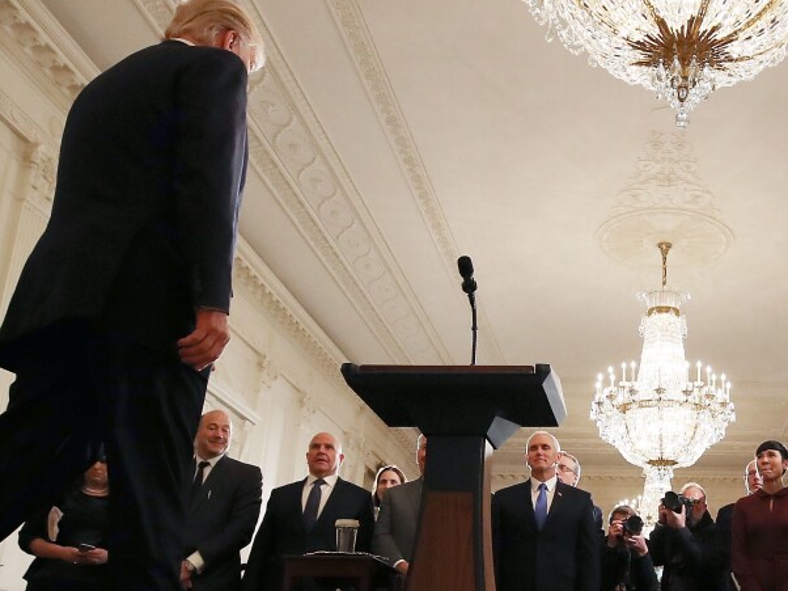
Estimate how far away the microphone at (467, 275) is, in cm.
306.6
